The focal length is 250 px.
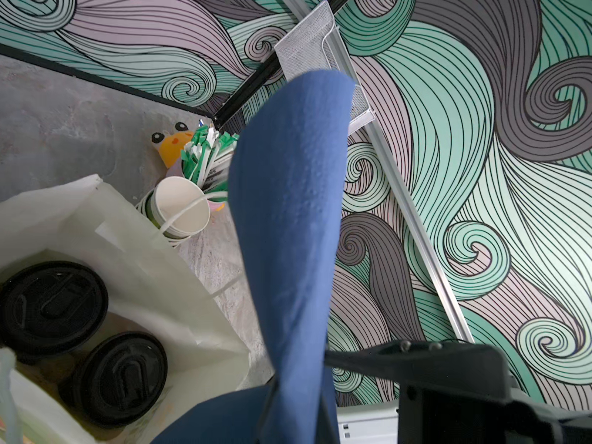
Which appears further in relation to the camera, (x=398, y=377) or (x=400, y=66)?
(x=400, y=66)

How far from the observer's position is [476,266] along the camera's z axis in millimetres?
562

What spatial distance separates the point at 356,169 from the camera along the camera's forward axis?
2.204 ft

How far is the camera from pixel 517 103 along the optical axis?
0.503m

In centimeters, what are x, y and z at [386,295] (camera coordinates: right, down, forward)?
(24.0, 18.4, 66.7)

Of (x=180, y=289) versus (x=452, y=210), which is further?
(x=452, y=210)

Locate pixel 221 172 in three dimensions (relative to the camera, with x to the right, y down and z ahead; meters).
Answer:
(-0.149, -0.090, 0.492)

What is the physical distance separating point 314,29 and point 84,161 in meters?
0.554

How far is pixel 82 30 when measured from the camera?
0.478 m

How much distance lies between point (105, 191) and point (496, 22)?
716 millimetres

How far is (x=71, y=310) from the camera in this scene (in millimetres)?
241

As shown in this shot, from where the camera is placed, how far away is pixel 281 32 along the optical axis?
2.217 feet

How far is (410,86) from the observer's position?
59.1cm

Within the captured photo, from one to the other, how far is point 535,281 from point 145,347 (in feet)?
2.304

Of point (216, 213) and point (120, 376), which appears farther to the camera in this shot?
point (216, 213)

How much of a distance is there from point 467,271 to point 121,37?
0.887 metres

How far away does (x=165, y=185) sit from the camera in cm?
37.1

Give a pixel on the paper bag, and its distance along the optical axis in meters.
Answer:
(155, 276), 0.249 meters
